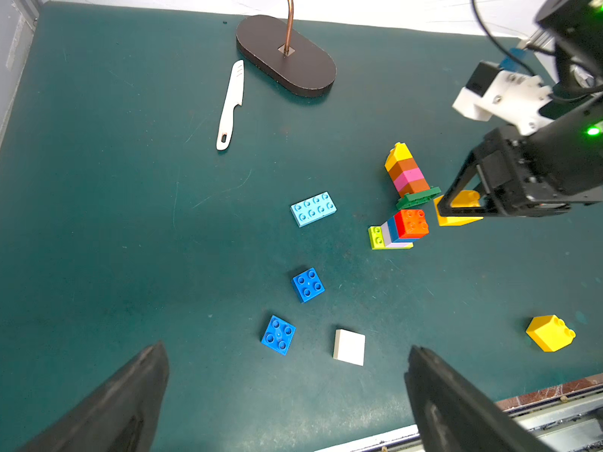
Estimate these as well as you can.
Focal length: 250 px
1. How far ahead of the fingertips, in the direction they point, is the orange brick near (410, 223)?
About 9.0 inches.
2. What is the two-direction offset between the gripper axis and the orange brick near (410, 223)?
Right 6.3 inches, down 2.5 inches.
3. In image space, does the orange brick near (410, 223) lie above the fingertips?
Yes.
